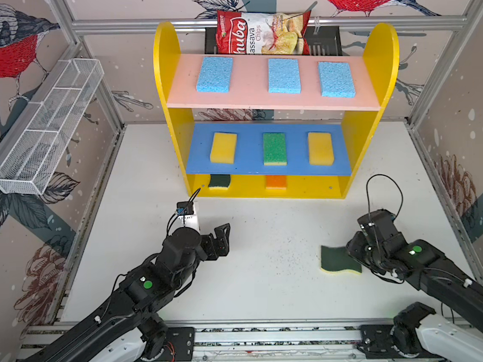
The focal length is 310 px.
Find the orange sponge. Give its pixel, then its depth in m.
(273, 182), 1.025 m
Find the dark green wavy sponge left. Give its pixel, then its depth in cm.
(216, 180), 102.7 cm
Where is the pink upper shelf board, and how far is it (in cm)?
(249, 89), 74.0 cm
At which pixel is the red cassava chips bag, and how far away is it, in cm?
(237, 32), 88.1 cm
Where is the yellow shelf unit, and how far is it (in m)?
(250, 126), 1.271 m
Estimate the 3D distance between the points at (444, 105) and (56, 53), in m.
1.27
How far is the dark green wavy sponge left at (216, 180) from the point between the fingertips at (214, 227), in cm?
24.2
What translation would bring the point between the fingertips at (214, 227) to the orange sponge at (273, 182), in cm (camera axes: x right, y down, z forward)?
17.1, -9.4, 21.8
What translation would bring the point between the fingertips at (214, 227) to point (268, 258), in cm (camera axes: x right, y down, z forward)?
14.7, 10.9, 7.6
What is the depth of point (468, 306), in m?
0.50
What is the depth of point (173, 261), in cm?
57.7
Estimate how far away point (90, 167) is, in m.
1.15
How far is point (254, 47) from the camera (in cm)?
89.5
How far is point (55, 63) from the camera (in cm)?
89.5
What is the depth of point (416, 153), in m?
1.14
